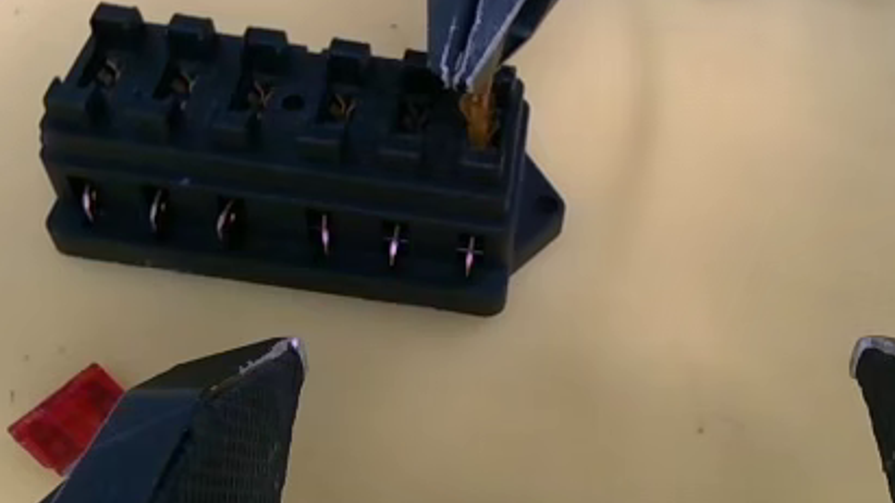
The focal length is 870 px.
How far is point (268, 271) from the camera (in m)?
0.179
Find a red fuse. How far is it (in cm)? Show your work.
Position in the image: (62, 423)
Opposite edges: (33, 455), (110, 378)
Size in the image = sqrt((110 - 33)^2 + (455 - 378)^2) = 109 px
Actual size: about 1.9 cm
Distance from the camera = focal length * actual size / size in the image = 870 * 1.9 / 109 = 15.2 cm
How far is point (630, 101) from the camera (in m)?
0.226
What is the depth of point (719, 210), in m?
0.205
